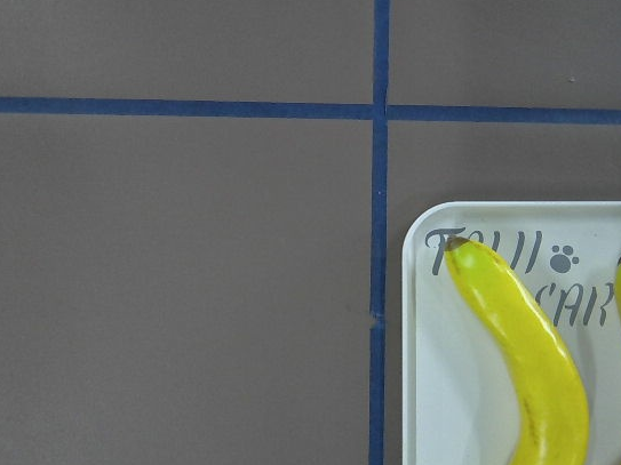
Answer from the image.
Query: What's the camera depth reading for the point at (224, 75)?
Result: 0.340 meters
Query: Report the point-to-point distance between the point at (224, 75) and the point at (388, 18).
Result: 0.112 meters
Query: distance from camera to the point at (450, 223)?
Result: 0.347 meters
Query: Work out how far the point at (388, 18) is from the camera's viewpoint.
Result: 0.342 meters
